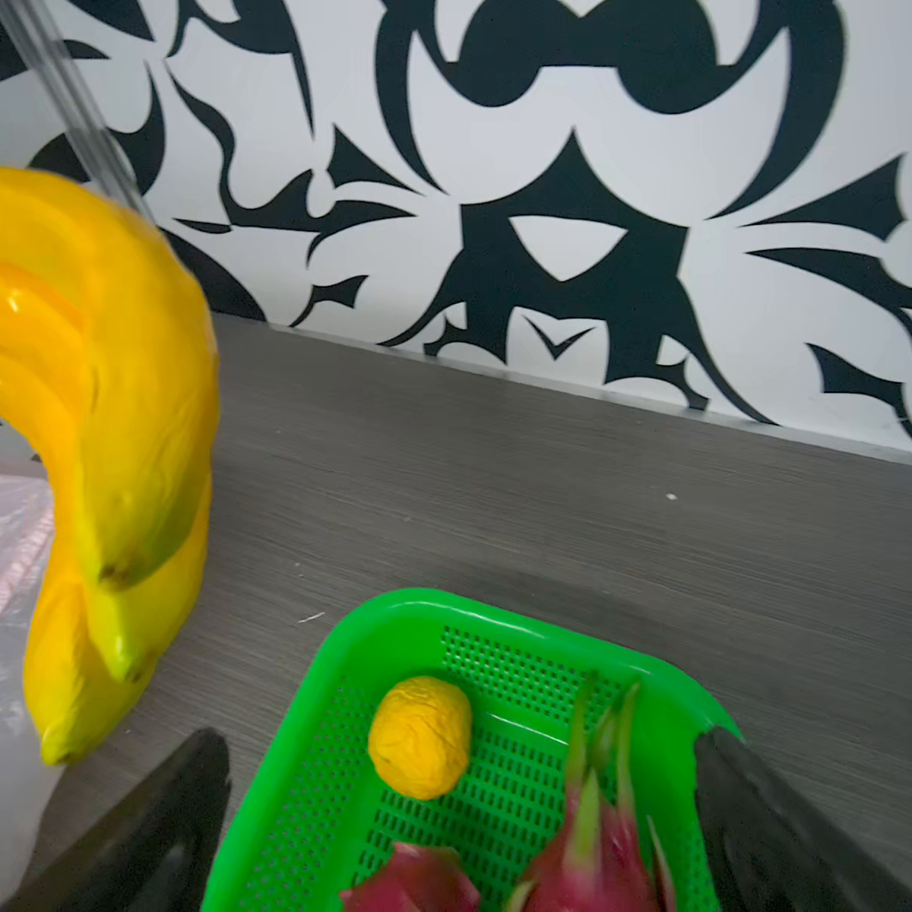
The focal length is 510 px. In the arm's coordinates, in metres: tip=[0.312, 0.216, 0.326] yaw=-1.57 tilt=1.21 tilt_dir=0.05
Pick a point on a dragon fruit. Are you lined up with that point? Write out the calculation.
Dragon fruit: pixel (584, 875)
Where the gripper would land, going straight down: (515, 897)
Offset right in the picture ≈ 0.038 m
Offset up in the picture ≈ 0.001 m
Picture right, in the arm's axes = (cos(yaw), sin(yaw)) = (cos(-1.57), sin(-1.57)) = (0.001, -1.000)
Picture up, in the arm's axes = (-sin(yaw), cos(yaw)) = (1.000, 0.001)
Move = offset right * picture right + offset up * picture up = 0.038 * (0.001, -1.000) + 0.001 * (1.000, 0.001) = (0.001, -0.038) m
Goal = tip + move = (0.312, 0.216) + (0.001, -0.038) = (0.313, 0.178) m
Length of the move = sqrt(0.001^2 + (-0.038)^2) = 0.038 m
Lined up (within 0.02 m)? 0.038 >= 0.02, so no
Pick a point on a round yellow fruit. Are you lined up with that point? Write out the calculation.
Round yellow fruit: pixel (422, 720)
Where the gripper would land, going straight down: (515, 897)
Offset right in the picture ≈ -0.052 m
Offset up in the picture ≈ 0.080 m
Picture right, in the arm's axes = (cos(yaw), sin(yaw)) = (cos(-1.57), sin(-1.57)) = (0.001, -1.000)
Picture up, in the arm's axes = (-sin(yaw), cos(yaw)) = (1.000, 0.001)
Move = offset right * picture right + offset up * picture up = -0.052 * (0.001, -1.000) + 0.080 * (1.000, 0.001) = (0.080, 0.052) m
Goal = tip + move = (0.312, 0.216) + (0.080, 0.052) = (0.392, 0.268) m
Length of the move = sqrt(0.080^2 + 0.052^2) = 0.095 m
Lined up (within 0.02 m)? 0.095 >= 0.02, so no
